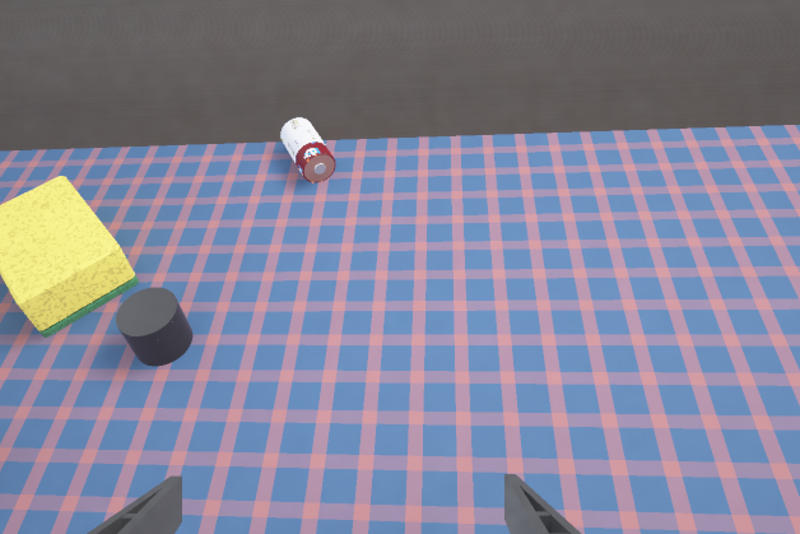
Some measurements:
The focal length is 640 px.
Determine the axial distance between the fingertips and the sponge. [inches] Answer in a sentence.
Projected onto the approach axis, the distance from the fingertips to the sponge comes to 9.2 inches.
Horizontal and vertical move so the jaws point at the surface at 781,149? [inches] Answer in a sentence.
Lining up the fingers on the surface at 781,149 means moving them 11.5 inches right and 5.0 inches up.
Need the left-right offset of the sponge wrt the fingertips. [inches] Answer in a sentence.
Taken left-right from the claw, the sponge is located 7.5 inches left.
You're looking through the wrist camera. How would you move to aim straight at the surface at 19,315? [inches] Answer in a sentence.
To center the surface at 19,315 on the tool axis, the gripper moves 8.7 inches left and 0.6 inches up.
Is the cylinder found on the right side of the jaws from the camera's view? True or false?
false
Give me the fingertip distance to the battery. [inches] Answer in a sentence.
The battery sits 12.9 inches from the gripper's fingertips.
